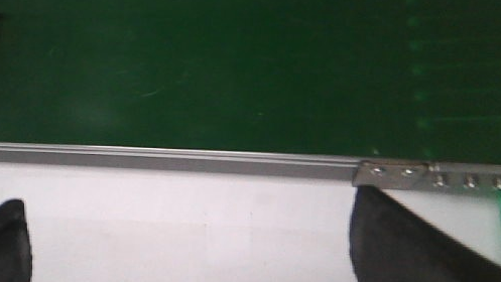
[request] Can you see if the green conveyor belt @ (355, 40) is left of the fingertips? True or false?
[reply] False
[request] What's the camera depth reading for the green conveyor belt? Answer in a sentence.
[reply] The camera sees the green conveyor belt at a depth of 11.4 inches.
